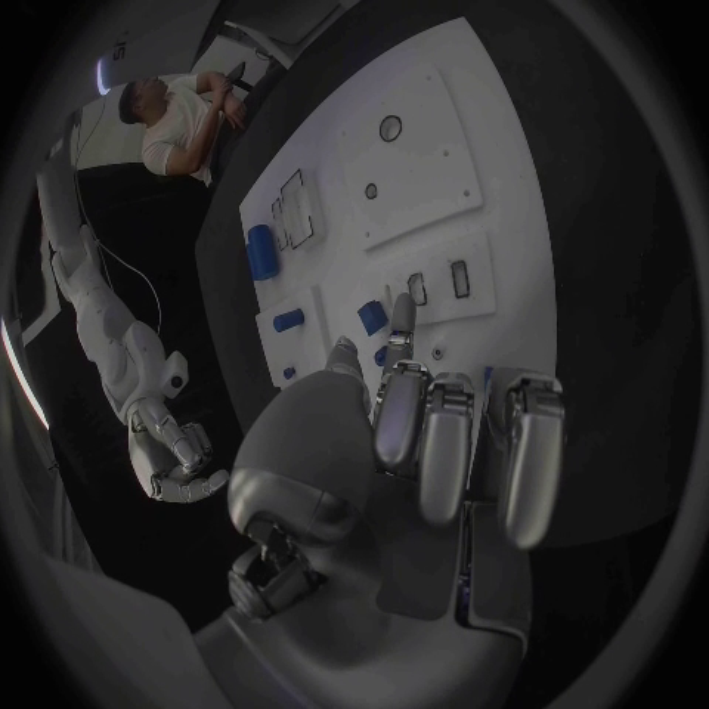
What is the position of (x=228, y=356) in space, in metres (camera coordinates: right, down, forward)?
(-0.340, 0.002, 0.457)

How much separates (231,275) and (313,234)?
26.8 cm

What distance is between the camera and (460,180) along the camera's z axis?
0.119 meters

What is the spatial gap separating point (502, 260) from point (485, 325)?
0.045m

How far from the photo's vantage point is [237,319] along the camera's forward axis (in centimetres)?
37.6

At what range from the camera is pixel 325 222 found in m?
0.197

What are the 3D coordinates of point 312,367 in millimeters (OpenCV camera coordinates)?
(-62, 12, 264)

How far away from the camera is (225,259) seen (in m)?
0.348

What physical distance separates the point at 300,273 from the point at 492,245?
211 mm

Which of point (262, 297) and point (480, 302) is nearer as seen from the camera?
point (480, 302)

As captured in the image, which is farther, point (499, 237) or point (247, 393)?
point (247, 393)

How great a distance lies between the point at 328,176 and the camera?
0.179 meters

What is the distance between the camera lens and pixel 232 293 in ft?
1.179

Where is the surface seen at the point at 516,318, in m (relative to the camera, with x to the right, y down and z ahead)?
(0.126, -0.024, 0.129)

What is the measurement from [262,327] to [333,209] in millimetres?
194

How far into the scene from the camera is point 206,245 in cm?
39.8

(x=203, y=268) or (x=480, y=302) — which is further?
(x=203, y=268)

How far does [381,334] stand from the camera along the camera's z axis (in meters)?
0.202

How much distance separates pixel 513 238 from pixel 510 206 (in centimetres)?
2.1

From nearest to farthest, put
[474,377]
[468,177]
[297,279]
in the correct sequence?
1. [468,177]
2. [474,377]
3. [297,279]

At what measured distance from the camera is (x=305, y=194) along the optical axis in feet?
0.600

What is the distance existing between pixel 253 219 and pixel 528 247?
346mm

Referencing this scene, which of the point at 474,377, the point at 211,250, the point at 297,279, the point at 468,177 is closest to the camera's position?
the point at 468,177
